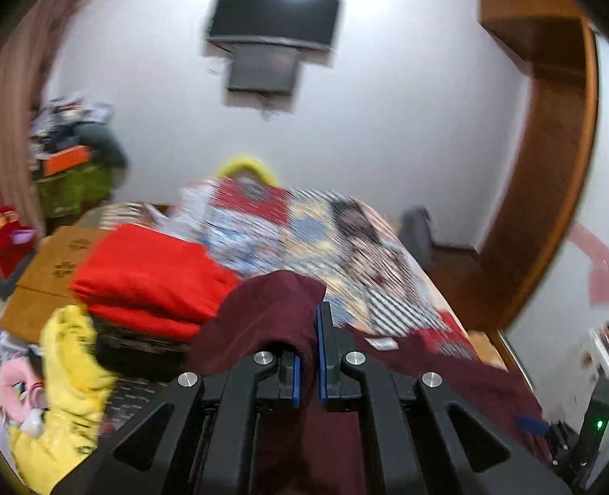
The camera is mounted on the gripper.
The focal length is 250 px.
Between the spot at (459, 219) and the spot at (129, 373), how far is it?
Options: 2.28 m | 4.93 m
2.28 m
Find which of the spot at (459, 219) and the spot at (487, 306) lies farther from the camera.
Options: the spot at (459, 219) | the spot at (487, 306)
the spot at (459, 219)
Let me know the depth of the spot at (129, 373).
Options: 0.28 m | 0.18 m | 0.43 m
0.28 m
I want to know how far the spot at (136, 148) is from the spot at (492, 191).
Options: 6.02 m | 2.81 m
2.81 m
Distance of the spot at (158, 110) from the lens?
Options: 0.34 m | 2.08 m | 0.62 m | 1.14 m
1.14 m
